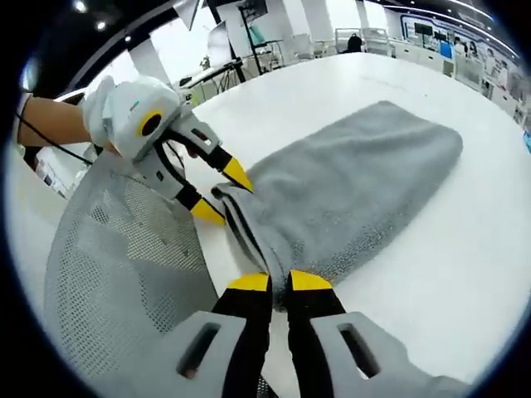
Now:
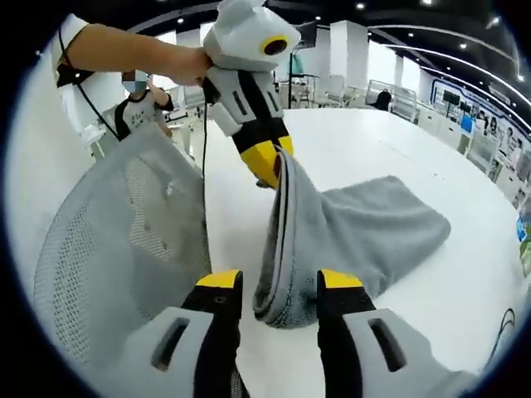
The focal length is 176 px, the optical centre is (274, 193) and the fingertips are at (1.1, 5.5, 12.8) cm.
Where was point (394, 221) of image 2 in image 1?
[400, 141]
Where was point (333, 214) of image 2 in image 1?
[326, 153]
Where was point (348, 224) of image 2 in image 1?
[346, 156]
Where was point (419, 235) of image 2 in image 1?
[432, 149]
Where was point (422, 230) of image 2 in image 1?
[434, 144]
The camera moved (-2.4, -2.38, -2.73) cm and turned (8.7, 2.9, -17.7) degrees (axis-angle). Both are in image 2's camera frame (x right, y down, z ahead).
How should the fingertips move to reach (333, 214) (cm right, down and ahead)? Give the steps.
In image 1: (326, 153)
Lens distortion: too large to triangulate
Estimated depth ≈ 24.4 cm
Right of the camera ≈ 8.6 cm
Down from the camera ≈ 3.0 cm
From the fingertips = (right, down, depth) − fingertips = (8.6, 3.0, 24.4) − (1.1, 5.5, 12.8) = (7.5, -2.5, 11.6) cm
Between the fingers? no
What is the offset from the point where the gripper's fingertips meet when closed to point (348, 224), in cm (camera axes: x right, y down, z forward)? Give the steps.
In image 1: (346, 156)
Lens distortion: too large to triangulate
Estimated depth ≈ 23.2 cm
Right of the camera ≈ 10.4 cm
Down from the camera ≈ 4.3 cm
From the fingertips = (right, down, depth) − fingertips = (10.4, 4.3, 23.2) − (1.1, 5.5, 12.8) = (9.3, -1.2, 10.4) cm
Between the fingers? no
